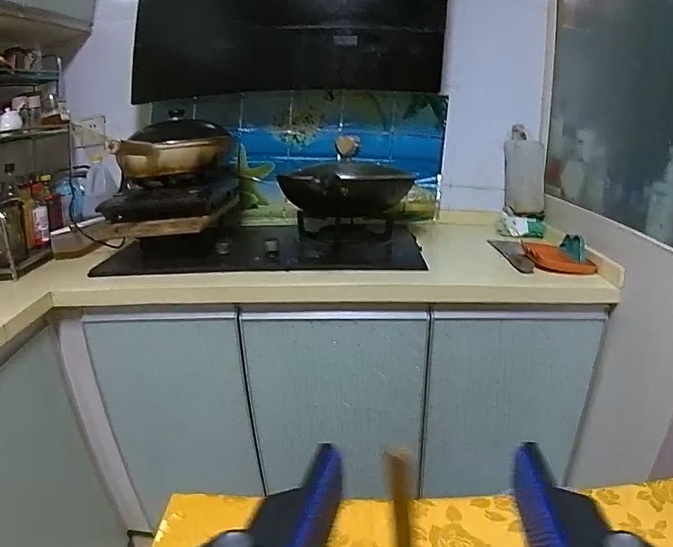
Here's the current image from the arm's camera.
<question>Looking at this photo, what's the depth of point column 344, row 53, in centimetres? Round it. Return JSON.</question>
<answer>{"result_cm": 113}</answer>
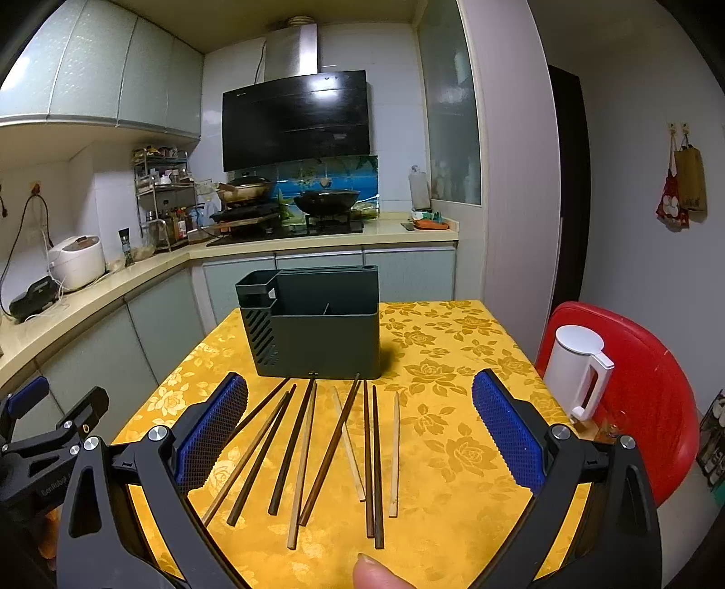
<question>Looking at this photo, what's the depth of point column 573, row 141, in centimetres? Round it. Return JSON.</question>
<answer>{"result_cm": 131}</answer>
